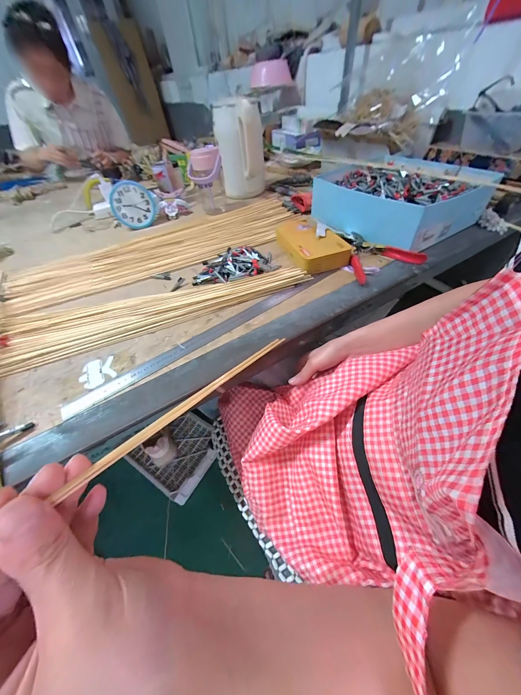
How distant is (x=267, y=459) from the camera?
1.208ft

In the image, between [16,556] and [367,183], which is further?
[367,183]

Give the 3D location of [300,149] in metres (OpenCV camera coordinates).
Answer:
(0.172, -0.849, 1.025)

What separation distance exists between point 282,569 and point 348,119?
49.78 inches

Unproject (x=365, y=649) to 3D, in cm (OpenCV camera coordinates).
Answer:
(7.5, 21.5, 17.2)

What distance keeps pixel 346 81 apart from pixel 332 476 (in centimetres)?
127.3

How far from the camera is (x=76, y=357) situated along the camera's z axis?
1.310 feet

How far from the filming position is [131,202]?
0.684 meters

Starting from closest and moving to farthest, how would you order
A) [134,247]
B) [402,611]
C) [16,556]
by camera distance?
1. [16,556]
2. [402,611]
3. [134,247]

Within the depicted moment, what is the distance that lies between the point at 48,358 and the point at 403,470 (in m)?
0.544

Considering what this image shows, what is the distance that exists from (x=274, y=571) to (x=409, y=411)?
358 mm

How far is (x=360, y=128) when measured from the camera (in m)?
0.793

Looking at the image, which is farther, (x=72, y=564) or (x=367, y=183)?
(x=367, y=183)

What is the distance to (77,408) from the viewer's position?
1.096 ft

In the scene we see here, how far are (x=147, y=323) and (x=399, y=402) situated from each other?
41.2 centimetres

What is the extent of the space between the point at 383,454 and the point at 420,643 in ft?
0.525

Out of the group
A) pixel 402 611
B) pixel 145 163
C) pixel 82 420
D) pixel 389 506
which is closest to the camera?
pixel 402 611

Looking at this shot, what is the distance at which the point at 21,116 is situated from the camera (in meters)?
1.059

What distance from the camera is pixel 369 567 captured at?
289mm

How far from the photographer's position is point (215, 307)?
44.6cm

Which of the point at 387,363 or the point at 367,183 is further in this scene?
the point at 367,183

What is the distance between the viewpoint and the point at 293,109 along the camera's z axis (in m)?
1.241

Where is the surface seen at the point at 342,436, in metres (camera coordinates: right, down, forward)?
(0.114, 0.122, 0.333)
